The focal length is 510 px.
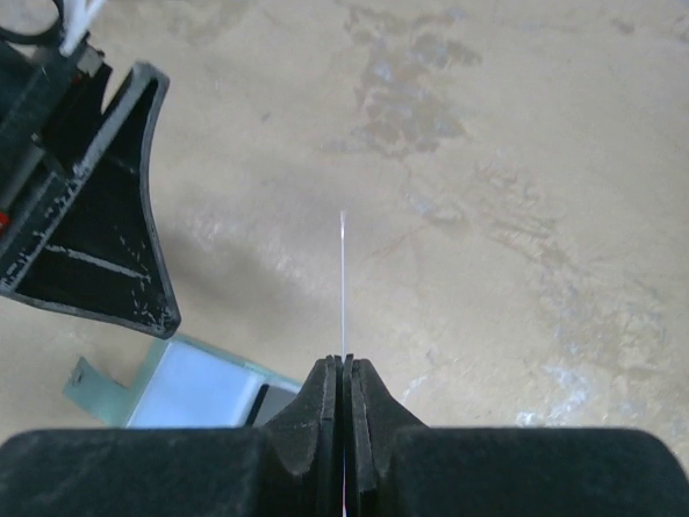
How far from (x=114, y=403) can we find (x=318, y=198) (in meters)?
0.189

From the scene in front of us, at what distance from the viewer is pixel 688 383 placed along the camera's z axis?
318 mm

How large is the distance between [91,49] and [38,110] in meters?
0.031

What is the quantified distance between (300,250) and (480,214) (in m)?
0.134

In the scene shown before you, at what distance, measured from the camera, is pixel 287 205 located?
366mm

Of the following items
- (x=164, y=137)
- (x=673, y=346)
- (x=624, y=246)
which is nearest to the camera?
(x=673, y=346)

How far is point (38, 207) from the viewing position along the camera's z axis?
6.89 inches

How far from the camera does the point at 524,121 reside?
0.409 metres

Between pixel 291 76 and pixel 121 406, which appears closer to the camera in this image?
pixel 121 406

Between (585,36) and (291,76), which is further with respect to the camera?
(585,36)

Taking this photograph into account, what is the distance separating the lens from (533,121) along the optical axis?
1.341 ft

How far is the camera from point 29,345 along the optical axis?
1.034 ft

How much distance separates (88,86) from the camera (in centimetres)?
21.0

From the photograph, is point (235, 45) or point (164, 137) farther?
point (235, 45)

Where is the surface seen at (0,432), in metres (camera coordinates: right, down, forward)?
(-0.200, 0.101, 0.293)

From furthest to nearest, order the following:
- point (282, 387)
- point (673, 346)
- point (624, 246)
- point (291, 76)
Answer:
point (291, 76) > point (624, 246) > point (673, 346) > point (282, 387)

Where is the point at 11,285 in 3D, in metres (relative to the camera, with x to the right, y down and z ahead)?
(-0.119, 0.010, 0.179)

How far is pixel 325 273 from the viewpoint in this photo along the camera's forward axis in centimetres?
34.4

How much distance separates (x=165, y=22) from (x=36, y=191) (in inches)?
12.80

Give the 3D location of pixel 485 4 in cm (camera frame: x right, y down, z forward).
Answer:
(13.2, -24.0, 47.0)

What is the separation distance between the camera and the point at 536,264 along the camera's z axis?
13.87 inches

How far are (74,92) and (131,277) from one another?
3.12 inches

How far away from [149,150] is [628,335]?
0.312m
